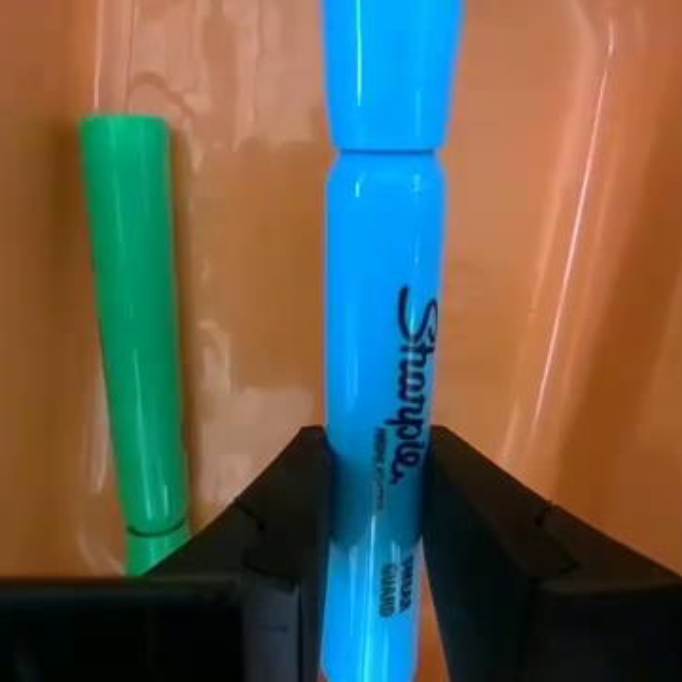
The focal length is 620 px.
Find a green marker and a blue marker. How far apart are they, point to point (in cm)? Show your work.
Green marker: at (135, 341), depth: about 13.8 cm
Blue marker: at (381, 341), depth: about 8.2 cm
Difference in the image plane: about 5.0 cm
Depth difference = 13.8 - 8.2 = 5.6 cm
Straight-line distance = sqrt(difference in the image plane^2 + depth difference^2) = sqrt(5.0^2 + 5.6^2) = 7.5 cm
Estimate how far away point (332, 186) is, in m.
0.081
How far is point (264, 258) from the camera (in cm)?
14.6
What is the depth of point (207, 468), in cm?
15.9
